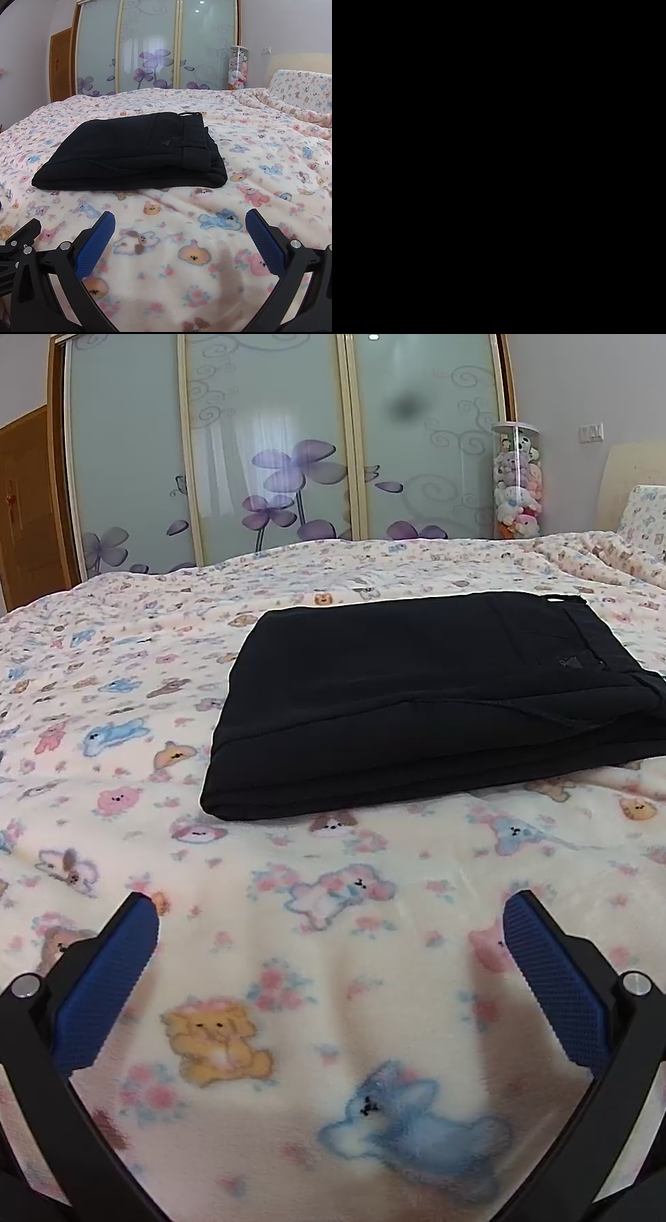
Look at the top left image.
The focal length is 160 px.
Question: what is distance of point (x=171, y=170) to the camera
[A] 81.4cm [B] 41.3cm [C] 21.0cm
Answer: [C]

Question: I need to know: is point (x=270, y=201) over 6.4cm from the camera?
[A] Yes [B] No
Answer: [A]

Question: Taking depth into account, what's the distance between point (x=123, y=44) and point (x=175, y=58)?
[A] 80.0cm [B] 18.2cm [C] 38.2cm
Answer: [A]

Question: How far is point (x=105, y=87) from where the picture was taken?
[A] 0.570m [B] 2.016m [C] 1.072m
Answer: [B]

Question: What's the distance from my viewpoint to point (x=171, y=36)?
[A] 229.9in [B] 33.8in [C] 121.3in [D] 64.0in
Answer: [D]

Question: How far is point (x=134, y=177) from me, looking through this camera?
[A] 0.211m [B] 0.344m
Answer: [A]

